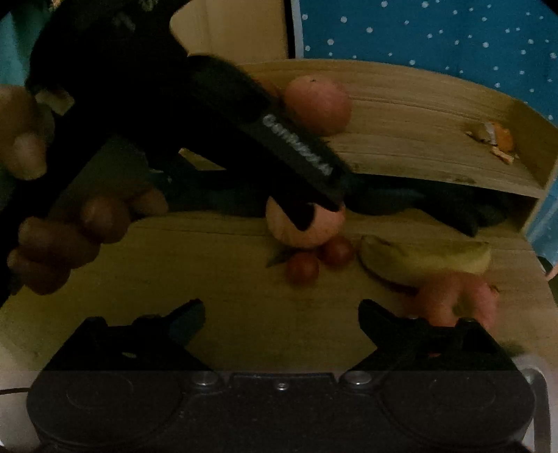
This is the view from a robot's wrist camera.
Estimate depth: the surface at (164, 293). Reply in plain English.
It's about 21.4 centimetres away.

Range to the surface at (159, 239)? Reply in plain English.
I'd estimate 26.0 centimetres.

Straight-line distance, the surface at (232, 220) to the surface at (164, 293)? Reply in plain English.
Looks like 10.4 centimetres.

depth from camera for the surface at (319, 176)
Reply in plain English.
It's about 9.6 centimetres away.

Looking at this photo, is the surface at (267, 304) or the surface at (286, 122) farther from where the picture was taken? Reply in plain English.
The farther one is the surface at (267, 304).

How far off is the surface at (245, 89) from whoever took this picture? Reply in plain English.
Roughly 7.3 centimetres.

